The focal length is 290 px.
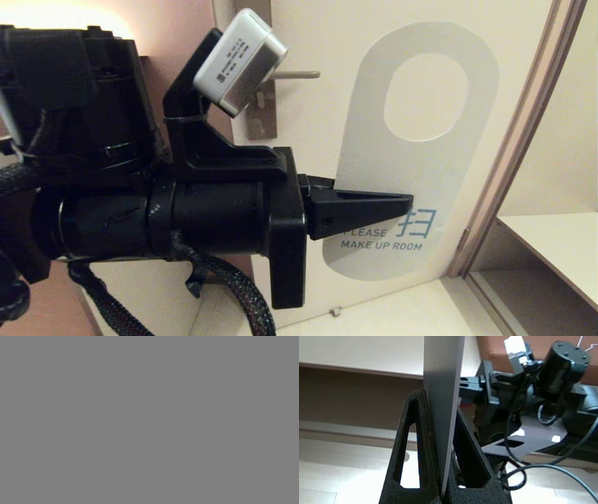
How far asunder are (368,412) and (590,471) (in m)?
1.024

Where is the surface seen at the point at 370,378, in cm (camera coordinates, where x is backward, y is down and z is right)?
(-151.6, -22.5, -42.1)

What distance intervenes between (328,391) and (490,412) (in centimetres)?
116.0

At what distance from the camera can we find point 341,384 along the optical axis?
144.4 cm

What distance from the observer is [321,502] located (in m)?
1.037

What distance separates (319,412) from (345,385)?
22.3cm

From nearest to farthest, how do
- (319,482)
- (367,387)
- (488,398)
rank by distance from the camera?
(488,398) → (319,482) → (367,387)

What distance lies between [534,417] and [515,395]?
50 mm

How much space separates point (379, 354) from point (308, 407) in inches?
19.22

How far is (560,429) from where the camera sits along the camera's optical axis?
46.7 cm

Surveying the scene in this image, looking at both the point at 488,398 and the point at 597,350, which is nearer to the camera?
the point at 488,398

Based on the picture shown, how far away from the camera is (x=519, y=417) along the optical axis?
18.38 inches

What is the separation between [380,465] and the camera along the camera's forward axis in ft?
3.956

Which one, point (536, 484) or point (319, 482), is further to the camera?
point (536, 484)

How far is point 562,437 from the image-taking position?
46.6 cm

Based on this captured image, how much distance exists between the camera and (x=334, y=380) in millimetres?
1460

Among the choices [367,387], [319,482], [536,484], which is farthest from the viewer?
[367,387]

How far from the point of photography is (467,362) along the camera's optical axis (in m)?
1.120

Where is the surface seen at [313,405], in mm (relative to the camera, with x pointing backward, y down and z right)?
(-1313, -68, -648)

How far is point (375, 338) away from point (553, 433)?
0.914 metres

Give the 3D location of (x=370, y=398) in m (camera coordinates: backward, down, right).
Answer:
(-1.422, -0.108, -0.394)

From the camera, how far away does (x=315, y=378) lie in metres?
1.435

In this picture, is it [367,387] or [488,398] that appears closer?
[488,398]
